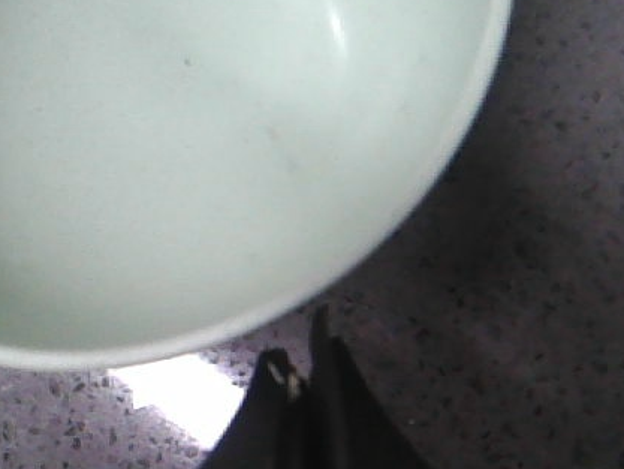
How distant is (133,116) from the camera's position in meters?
0.168

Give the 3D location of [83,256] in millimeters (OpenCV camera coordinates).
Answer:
(-47, 5, 152)

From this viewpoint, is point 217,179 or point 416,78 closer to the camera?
point 416,78

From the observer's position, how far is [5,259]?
14.4 centimetres

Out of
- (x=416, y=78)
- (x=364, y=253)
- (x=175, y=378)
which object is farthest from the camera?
(x=175, y=378)

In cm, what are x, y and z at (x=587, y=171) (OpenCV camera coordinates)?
(6.0, -1.4, 16.2)

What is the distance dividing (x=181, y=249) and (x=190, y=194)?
0.048 feet

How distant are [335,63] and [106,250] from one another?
65 mm

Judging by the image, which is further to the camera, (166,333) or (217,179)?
(217,179)

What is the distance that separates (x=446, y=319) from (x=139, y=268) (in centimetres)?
6.6

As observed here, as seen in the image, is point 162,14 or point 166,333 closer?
point 166,333

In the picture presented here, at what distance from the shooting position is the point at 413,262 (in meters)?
0.162

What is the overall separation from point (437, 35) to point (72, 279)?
0.084m

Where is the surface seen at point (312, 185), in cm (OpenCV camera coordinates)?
(0.0, -1.1, 15.7)

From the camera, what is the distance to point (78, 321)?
0.415ft

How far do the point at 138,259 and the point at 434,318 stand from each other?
6.4 centimetres

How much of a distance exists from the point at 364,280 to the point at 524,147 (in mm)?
46

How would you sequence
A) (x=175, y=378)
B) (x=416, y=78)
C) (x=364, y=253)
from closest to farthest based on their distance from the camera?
(x=364, y=253) → (x=416, y=78) → (x=175, y=378)

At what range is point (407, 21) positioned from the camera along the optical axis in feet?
0.471

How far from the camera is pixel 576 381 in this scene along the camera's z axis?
0.156 m

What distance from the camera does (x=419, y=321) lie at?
16.0cm

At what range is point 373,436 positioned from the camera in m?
0.087

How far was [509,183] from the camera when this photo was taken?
0.534 ft
